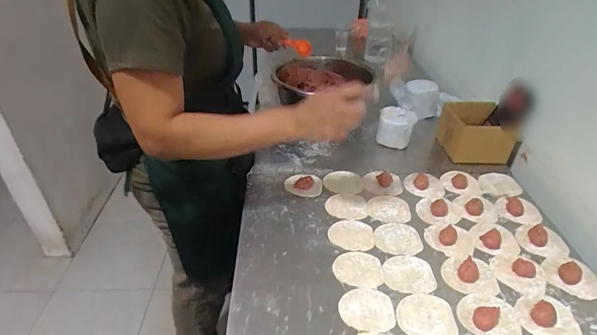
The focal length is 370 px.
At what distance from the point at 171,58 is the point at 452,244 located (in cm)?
64.9

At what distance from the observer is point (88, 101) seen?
4.193 ft

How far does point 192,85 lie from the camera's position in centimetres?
84.1

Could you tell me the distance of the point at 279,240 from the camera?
0.655 meters

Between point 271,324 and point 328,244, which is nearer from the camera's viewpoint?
point 271,324

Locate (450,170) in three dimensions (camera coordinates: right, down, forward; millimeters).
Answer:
(340, 6, 817)

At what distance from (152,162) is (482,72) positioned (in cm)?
87.5

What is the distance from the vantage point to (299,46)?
942 millimetres

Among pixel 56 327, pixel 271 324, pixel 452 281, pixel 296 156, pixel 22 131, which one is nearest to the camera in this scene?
pixel 271 324

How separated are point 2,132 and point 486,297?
179.5 centimetres

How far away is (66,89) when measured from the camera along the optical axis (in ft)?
4.229

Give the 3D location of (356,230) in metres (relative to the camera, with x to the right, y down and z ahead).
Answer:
(0.108, 0.117, 0.674)

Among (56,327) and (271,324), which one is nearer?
(271,324)

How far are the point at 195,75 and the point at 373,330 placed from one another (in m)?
0.579

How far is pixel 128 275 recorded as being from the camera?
150.5 cm

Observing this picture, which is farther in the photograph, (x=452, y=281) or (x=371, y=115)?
(x=371, y=115)

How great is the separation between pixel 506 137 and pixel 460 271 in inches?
14.23

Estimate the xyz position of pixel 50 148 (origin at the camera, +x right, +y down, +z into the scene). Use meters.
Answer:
(-1.019, -0.079, 1.501)

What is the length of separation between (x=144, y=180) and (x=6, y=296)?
1.108m

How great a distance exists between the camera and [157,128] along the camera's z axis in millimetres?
578

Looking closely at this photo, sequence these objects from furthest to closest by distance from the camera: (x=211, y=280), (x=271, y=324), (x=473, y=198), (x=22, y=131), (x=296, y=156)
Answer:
(x=22, y=131), (x=211, y=280), (x=296, y=156), (x=473, y=198), (x=271, y=324)

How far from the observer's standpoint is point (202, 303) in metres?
1.013

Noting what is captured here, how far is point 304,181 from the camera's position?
0.765 meters
